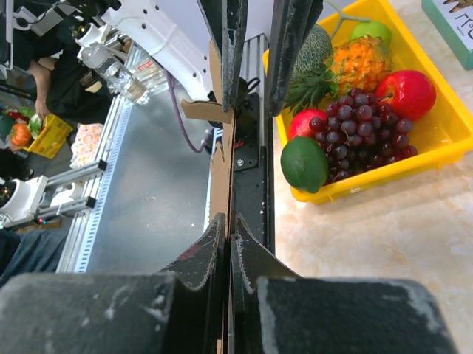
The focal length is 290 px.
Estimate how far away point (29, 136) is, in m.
3.037
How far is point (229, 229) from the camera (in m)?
0.118
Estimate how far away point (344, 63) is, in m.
0.451
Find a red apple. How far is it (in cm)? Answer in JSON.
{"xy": [408, 90], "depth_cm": 39.7}
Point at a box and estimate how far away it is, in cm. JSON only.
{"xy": [451, 15], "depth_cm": 46.1}
